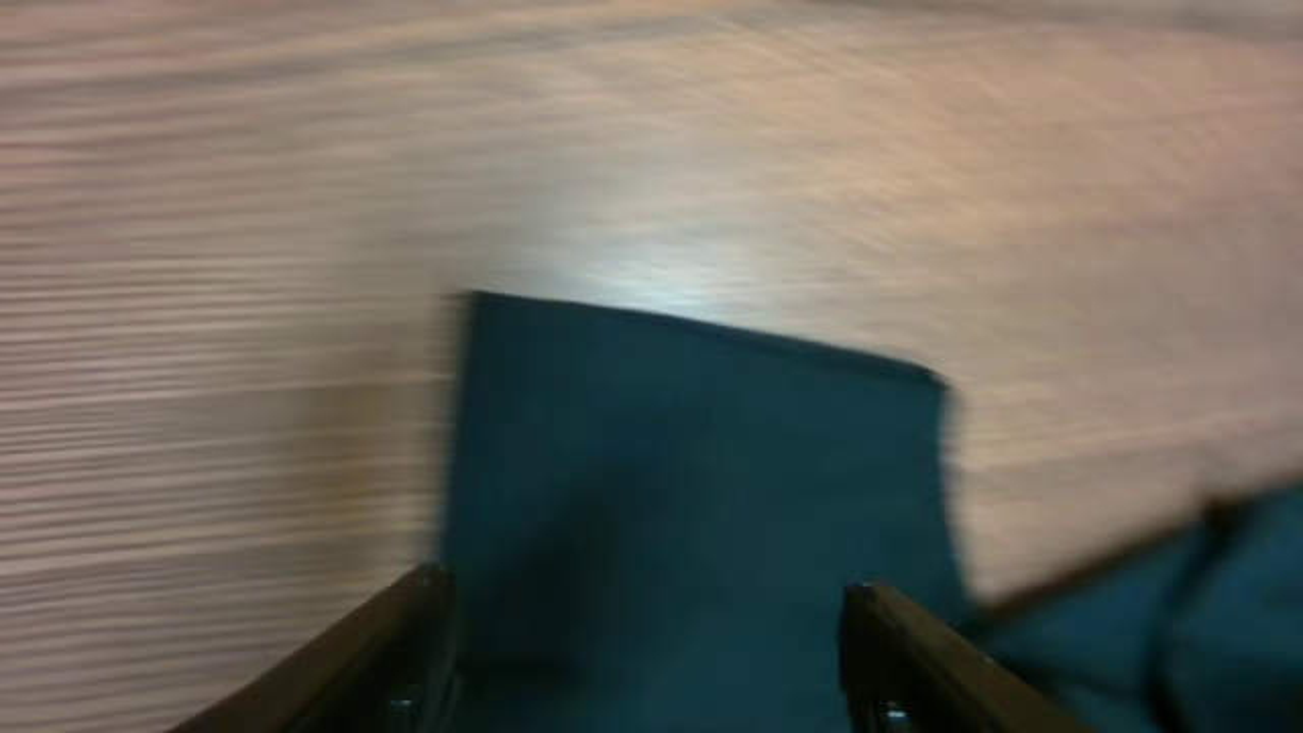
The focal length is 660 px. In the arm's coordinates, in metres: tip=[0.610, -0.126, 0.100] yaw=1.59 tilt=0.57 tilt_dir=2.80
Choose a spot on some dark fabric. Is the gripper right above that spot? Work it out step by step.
Dark fabric: pixel (699, 461)
Going straight down, the gripper lands at: (574, 506)
Offset right in the picture ≈ 0.037 m
Offset up in the picture ≈ 0.013 m
Picture right, in the arm's axes = (cos(yaw), sin(yaw)) = (cos(1.59), sin(1.59)) = (-0.019, 1.000)
Picture up, in the arm's axes = (-sin(yaw), cos(yaw)) = (-1.000, -0.019)
Move = offset right · picture right + offset up · picture up = 0.037 · (-0.019, 1.000) + 0.013 · (-1.000, -0.019) = (-0.014, 0.037) m
Goal = tip + move = (0.610, -0.126) + (-0.014, 0.037) = (0.596, -0.089) m
Length of the move = √((-0.014)² + 0.037²) = 0.040 m
Lined up (within 0.02 m)? 0.040 ≥ 0.02, so no
